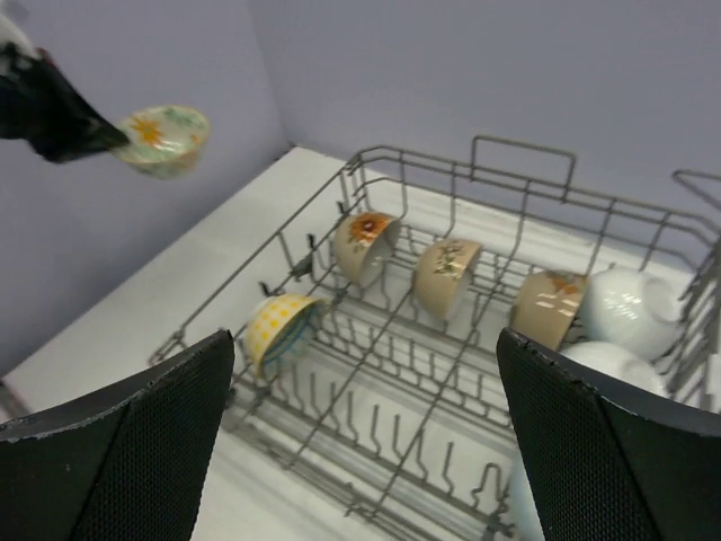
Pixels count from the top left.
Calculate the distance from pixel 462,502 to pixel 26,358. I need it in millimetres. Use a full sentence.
distance from pixel 462,502 to pixel 26,358 is roughly 737 millimetres
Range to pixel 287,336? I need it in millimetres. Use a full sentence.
The depth at pixel 287,336 is 547 millimetres.
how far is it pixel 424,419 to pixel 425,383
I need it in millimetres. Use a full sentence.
A straight line from pixel 424,419 to pixel 425,383 would be 54 millimetres long.
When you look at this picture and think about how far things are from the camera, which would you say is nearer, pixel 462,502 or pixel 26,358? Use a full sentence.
Of the two, pixel 462,502 and pixel 26,358, the one nearest the camera is pixel 462,502.
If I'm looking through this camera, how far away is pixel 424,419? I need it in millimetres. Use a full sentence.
From where the picture was taken, pixel 424,419 is about 539 millimetres away.
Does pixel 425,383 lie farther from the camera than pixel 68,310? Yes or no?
No
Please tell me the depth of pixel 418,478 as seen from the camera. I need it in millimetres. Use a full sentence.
The depth of pixel 418,478 is 504 millimetres.
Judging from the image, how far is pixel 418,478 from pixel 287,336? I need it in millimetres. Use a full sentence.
The segment joining pixel 418,478 and pixel 287,336 has a length of 226 millimetres.
